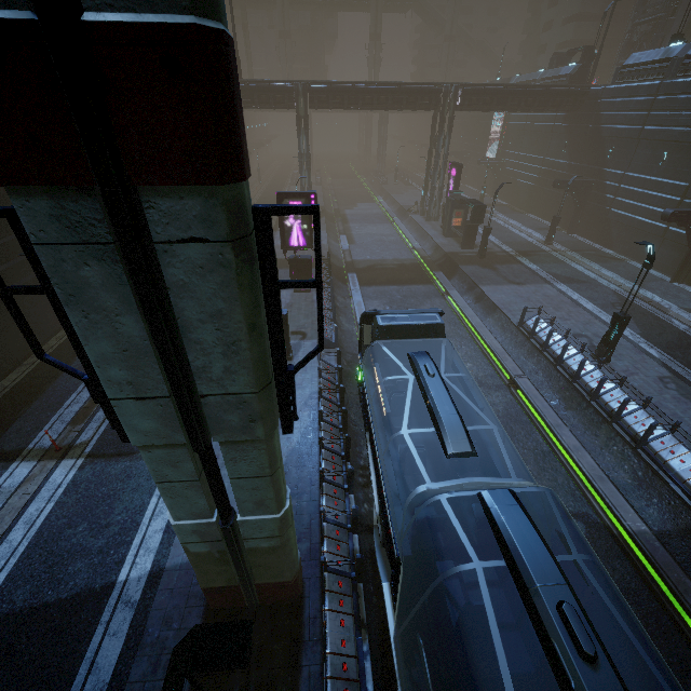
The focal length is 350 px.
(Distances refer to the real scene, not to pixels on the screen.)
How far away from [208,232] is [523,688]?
7137 millimetres

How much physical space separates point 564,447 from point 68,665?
15.2 meters

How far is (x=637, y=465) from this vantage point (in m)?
11.9

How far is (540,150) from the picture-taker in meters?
39.5

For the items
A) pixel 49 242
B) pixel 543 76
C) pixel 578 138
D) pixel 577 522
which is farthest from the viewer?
pixel 543 76

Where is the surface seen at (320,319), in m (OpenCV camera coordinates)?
(-0.32, -0.34, 4.42)

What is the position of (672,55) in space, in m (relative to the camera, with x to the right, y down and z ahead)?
(23.65, -20.99, 25.02)

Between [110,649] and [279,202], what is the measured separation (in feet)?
62.5

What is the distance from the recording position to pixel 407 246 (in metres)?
34.1

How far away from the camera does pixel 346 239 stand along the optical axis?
33594 millimetres

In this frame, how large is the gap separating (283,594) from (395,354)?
21.9 feet

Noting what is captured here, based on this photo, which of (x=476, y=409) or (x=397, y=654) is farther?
(x=476, y=409)

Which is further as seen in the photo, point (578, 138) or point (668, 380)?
point (578, 138)

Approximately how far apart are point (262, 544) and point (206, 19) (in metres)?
7.53

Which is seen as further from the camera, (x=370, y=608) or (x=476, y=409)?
(x=370, y=608)

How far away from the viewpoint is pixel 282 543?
6711 mm

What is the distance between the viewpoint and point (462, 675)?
613 centimetres

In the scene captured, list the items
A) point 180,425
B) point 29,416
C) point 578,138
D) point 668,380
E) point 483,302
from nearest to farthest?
point 180,425 < point 29,416 < point 668,380 < point 483,302 < point 578,138

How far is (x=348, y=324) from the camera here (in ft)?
68.7

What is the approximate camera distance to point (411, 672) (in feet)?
18.6

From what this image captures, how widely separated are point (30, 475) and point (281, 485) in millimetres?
10384

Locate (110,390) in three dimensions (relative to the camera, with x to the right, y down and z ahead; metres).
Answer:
(-2.97, 0.57, 4.37)

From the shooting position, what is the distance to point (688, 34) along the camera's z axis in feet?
120
